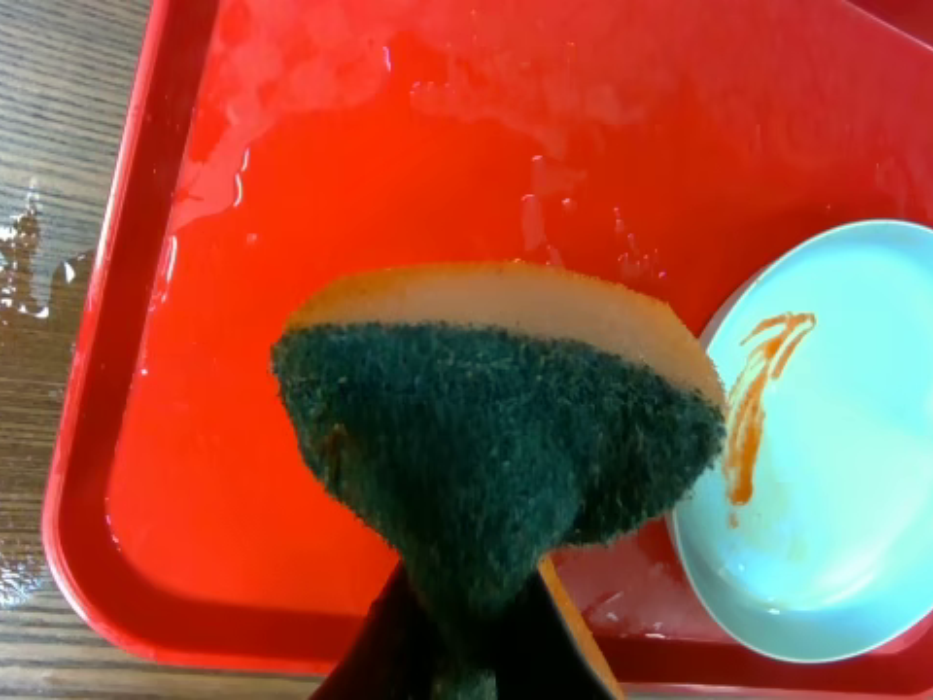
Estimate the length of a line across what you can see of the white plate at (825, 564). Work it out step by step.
Real span ~ 19.0 cm
Edge pixels: (812, 662), (892, 222)
Span in pixels = sqrt((892 - 812)**2 + (662 - 222)**2) = 447 px
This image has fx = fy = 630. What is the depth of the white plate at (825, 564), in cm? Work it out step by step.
Depth = focal length * real span / span in pixels = 630 * 19.0 / 447 = 26.8 cm
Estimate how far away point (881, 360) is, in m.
0.278
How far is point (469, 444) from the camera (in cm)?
7.3
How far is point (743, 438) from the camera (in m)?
0.259
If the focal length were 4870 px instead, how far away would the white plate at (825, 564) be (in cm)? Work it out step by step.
Depth = focal length * real span / span in pixels = 4870 * 19.0 / 447 = 207.0 cm
